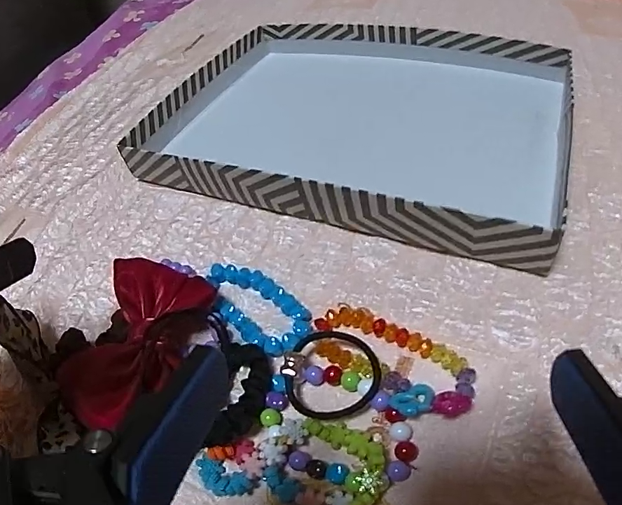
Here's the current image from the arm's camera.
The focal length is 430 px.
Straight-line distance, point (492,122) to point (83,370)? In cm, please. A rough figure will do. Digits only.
31
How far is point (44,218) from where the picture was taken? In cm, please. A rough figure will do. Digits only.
35
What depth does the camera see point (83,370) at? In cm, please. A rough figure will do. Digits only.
18
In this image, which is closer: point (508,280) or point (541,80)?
point (508,280)
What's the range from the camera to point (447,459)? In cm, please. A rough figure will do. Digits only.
16
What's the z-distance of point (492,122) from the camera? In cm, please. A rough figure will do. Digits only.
29
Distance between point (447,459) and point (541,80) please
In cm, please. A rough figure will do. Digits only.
32
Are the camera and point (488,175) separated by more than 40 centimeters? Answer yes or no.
No.
